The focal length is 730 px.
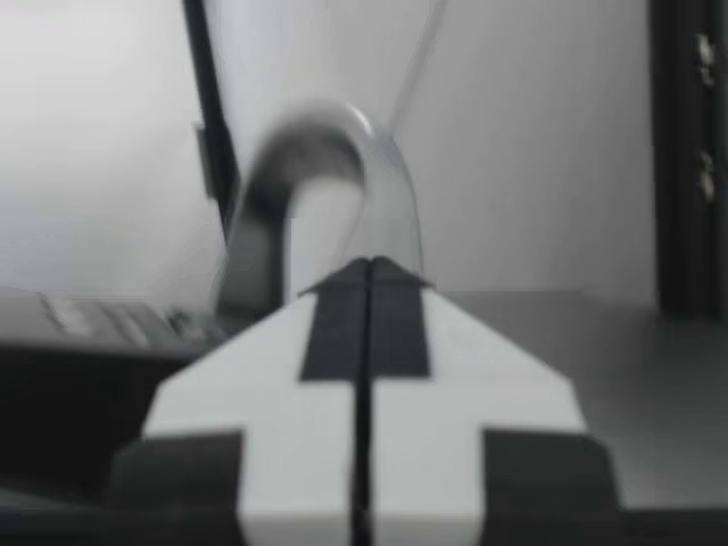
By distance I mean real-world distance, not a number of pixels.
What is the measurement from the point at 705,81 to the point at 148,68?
0.56 meters

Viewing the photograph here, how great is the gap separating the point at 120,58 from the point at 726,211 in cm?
59.2

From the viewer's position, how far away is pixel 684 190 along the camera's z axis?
0.953ft

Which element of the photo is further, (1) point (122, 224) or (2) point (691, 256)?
(1) point (122, 224)

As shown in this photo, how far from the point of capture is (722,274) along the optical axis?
0.29m

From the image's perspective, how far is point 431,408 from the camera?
69 mm

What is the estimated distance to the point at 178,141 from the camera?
72.9cm

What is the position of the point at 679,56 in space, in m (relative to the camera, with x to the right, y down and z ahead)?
(0.122, -0.087, 0.276)

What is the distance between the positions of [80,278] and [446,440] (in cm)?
79.6

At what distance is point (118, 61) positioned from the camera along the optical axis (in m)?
0.70

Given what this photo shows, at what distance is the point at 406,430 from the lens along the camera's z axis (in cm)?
6.7

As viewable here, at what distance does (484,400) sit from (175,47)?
691 millimetres

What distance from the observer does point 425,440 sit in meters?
0.07

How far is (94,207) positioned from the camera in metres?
0.76

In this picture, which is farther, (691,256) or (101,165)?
(101,165)

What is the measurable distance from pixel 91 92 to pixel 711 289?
2.021 ft

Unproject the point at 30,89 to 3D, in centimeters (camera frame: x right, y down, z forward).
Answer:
(-32.5, -19.2, 71.1)

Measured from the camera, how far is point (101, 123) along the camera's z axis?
0.72 metres

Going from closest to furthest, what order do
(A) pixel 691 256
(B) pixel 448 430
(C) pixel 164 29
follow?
1. (B) pixel 448 430
2. (A) pixel 691 256
3. (C) pixel 164 29

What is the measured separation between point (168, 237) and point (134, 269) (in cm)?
5.7

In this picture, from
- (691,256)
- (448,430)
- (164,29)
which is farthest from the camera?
(164,29)

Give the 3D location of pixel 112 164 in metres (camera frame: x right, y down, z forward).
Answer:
(-0.255, -0.122, 0.742)

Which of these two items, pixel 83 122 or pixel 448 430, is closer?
pixel 448 430
